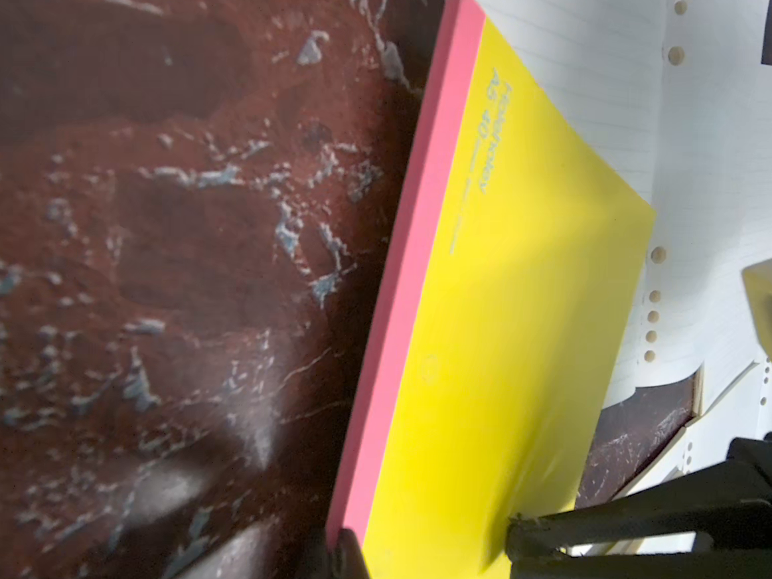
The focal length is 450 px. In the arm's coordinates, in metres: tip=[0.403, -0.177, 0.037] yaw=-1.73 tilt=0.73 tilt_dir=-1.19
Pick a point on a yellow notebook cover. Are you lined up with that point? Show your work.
Yellow notebook cover: pixel (520, 241)
Where the gripper would land if it went straight down: (288, 508)
Offset right in the image ≈ 0.073 m
Offset up in the image ≈ 0.059 m
Image right, in the arm's axes = (cos(yaw), sin(yaw)) = (cos(-1.73), sin(-1.73)) = (-0.159, -0.987)
Image up, in the arm's axes = (-sin(yaw), cos(yaw)) = (0.987, -0.159)
Move = offset right × image right + offset up × image up = 0.073 × (-0.159, -0.987) + 0.059 × (0.987, -0.159) = (0.047, -0.081) m
Target = tip + move = (0.403, -0.177) + (0.047, -0.081) = (0.450, -0.258) m
Length of the move = √(0.047² + (-0.081)²) = 0.094 m
Lined up (within 0.02 m)? 0.094 ≥ 0.02, so no
